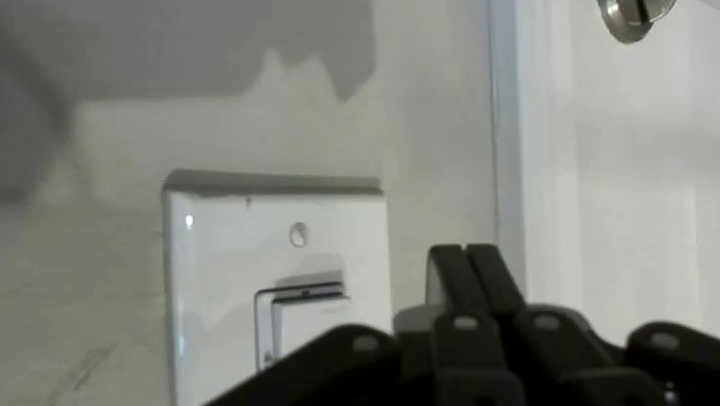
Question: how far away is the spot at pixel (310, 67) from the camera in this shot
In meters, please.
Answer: Around 0.224 meters

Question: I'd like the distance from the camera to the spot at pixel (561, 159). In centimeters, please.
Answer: Around 31.1 centimeters

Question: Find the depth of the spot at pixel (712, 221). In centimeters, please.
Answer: Around 48.0 centimeters

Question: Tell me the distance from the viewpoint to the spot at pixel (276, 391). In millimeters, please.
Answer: Around 105 millimeters

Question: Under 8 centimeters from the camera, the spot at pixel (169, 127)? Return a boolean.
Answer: False

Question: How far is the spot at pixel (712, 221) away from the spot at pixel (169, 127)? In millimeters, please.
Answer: Around 407 millimeters

